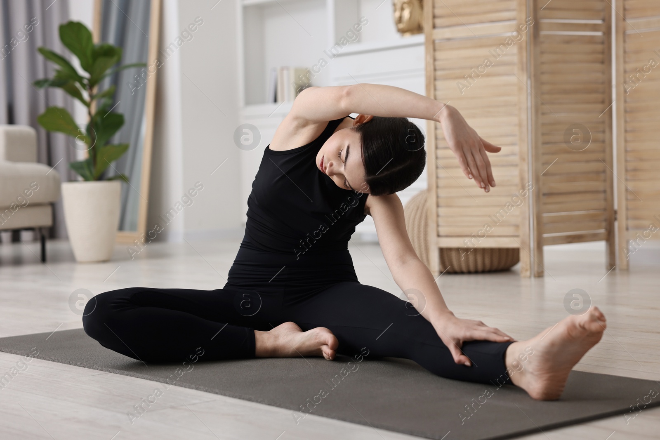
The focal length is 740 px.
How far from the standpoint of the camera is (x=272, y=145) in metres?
1.53

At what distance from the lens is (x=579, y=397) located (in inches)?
47.2

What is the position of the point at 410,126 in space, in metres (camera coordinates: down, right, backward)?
(-0.17, 0.15, -1.34)

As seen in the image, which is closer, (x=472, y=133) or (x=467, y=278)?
(x=472, y=133)

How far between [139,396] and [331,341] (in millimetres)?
380

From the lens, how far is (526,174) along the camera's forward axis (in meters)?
3.04

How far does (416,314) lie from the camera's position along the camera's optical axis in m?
1.35

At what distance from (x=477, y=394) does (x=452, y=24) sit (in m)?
2.27

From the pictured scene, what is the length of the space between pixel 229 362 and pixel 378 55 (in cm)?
310

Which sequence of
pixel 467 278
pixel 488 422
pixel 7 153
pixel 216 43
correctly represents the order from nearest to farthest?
pixel 488 422 → pixel 467 278 → pixel 7 153 → pixel 216 43

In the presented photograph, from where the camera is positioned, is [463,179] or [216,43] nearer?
[463,179]

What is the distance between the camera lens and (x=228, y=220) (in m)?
5.42

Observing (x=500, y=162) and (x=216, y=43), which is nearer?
(x=500, y=162)

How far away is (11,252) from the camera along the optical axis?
15.5 ft

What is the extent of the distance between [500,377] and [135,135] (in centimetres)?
447

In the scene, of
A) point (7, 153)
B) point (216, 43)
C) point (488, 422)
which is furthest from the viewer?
point (216, 43)

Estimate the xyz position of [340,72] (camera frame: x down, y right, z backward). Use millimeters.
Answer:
(-908, 65, -4523)

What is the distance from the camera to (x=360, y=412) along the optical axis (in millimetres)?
1132

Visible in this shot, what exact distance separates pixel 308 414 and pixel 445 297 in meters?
1.42

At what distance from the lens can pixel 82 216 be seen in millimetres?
3963

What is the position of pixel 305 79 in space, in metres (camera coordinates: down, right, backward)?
(-0.98, -0.17, -5.12)

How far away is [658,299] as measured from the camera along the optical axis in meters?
2.35

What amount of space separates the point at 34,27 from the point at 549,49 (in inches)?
159
